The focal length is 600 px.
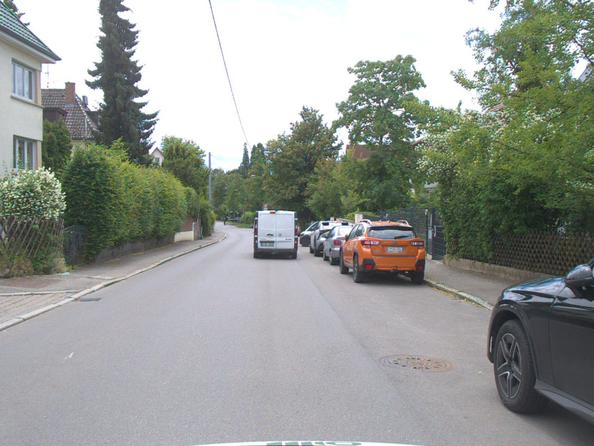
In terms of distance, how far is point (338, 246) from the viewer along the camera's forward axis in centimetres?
2156

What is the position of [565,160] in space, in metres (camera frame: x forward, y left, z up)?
(10.41, -4.61, 1.03)

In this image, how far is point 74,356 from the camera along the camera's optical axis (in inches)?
271

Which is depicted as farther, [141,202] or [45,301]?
[141,202]

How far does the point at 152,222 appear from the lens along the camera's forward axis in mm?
26664

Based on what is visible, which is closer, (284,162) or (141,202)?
(141,202)

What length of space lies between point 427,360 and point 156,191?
21.5 metres

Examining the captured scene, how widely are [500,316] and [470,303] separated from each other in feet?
22.1

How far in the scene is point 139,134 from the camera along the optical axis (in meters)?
34.0

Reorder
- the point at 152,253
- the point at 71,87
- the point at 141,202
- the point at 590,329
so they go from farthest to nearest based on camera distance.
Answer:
the point at 71,87, the point at 152,253, the point at 141,202, the point at 590,329

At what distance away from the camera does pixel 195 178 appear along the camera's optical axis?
42.7 meters

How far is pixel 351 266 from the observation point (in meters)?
17.2

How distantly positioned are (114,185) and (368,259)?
372 inches

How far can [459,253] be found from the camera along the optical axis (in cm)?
1927

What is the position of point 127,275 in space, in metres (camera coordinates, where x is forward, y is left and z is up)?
(17.53, 4.99, -1.46)

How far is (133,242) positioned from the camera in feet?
83.1

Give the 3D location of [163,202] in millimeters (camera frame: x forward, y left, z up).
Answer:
(29107, 6491, 962)

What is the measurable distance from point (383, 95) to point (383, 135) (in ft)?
9.22

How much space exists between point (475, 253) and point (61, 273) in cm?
1174

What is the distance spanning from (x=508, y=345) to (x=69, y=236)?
16835 mm

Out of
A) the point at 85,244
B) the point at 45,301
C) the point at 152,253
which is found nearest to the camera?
the point at 45,301

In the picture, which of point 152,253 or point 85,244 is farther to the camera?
point 152,253

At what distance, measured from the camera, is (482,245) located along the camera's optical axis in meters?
16.9
